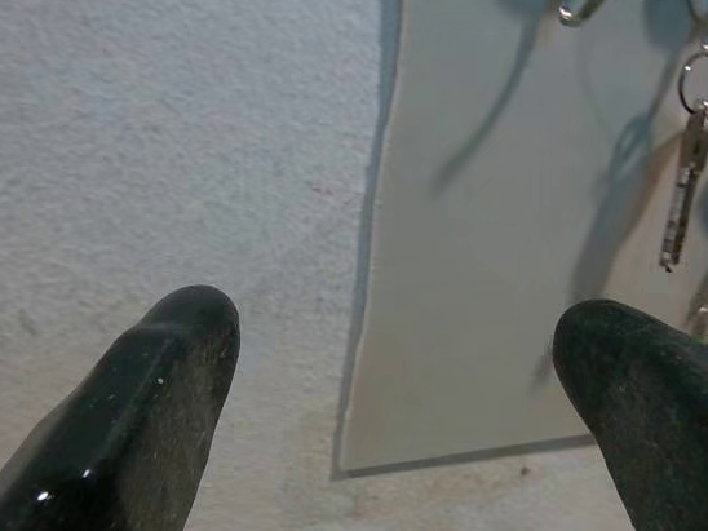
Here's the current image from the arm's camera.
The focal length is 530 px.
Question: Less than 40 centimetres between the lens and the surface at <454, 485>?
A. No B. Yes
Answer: B. Yes

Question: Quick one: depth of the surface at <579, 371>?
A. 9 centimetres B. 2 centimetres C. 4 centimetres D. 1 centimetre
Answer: A. 9 centimetres

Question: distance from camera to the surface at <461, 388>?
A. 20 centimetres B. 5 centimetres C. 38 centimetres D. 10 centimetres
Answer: A. 20 centimetres

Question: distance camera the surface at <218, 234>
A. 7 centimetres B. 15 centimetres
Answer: B. 15 centimetres

